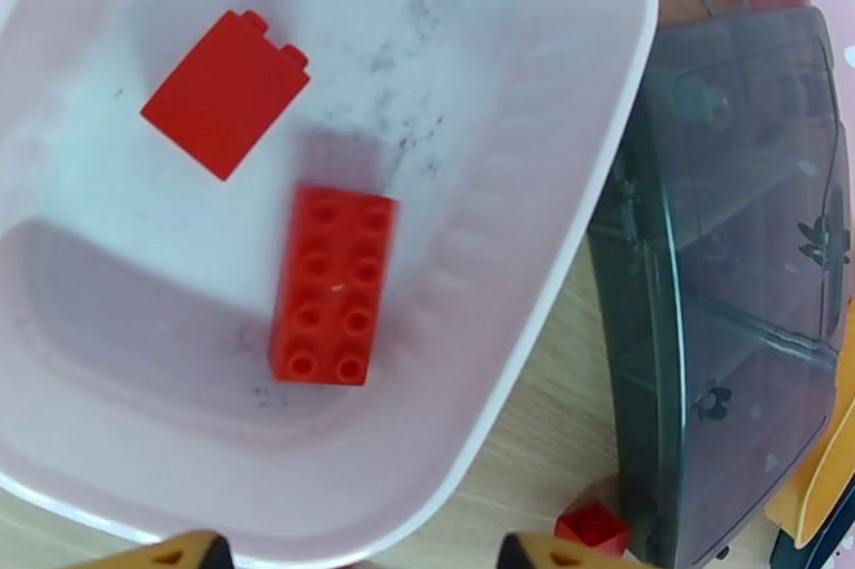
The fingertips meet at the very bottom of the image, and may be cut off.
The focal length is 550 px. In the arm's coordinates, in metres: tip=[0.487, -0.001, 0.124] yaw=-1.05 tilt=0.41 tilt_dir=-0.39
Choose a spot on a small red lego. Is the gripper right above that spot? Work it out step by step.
Small red lego: at (232, 87)
Spot straight below the gripper: (275, 378)
Error right in the image ≈ -0.013 m
Error up in the image ≈ 0.089 m
Image right, in the arm's axes = (cos(yaw), sin(yaw)) = (cos(-1.05), sin(-1.05)) = (0.498, -0.867)
Image up, in the arm's axes = (-sin(yaw), cos(yaw)) = (0.867, 0.498)
Move = error right × image right + error up × image up = -0.013 × (0.498, -0.867) + 0.089 × (0.867, 0.498) = (0.071, 0.056) m
New position = tip + move = (0.487, -0.001) + (0.071, 0.056) = (0.558, 0.055) m
Distance to move = √(0.071² + 0.056²) = 0.090 m
Lined up (within 0.02 m)? 0.090 ≥ 0.02, so no
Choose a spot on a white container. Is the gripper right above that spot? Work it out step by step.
White container: at (91, 281)
Spot straight below the gripper: (275, 378)
Error right in the image ≈ -0.060 m
Error up in the image ≈ 0.031 m
Image right, in the arm's axes = (cos(yaw), sin(yaw)) = (cos(-1.05), sin(-1.05)) = (0.498, -0.867)
Image up, in the arm's axes = (-sin(yaw), cos(yaw)) = (0.867, 0.498)
Move = error right × image right + error up × image up = -0.060 × (0.498, -0.867) + 0.031 × (0.867, 0.498) = (-0.003, 0.067) m
New position = tip + move = (0.487, -0.001) + (-0.003, 0.067) = (0.484, 0.066) m
Distance to move = √((-0.003)² + 0.067²) = 0.067 m
Lined up (within 0.02 m)? 0.067 ≥ 0.02, so no
